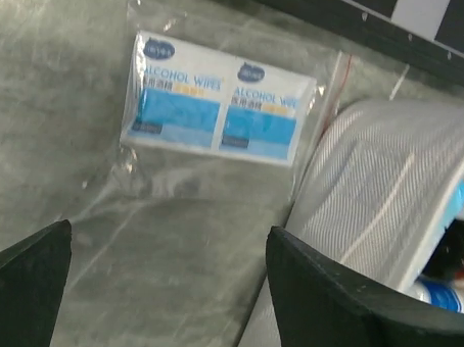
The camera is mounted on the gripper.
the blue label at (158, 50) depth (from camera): 178 mm.
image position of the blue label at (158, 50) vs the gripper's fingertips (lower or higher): Higher.
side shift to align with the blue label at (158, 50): Left: 6 mm.
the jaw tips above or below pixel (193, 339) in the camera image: Above.
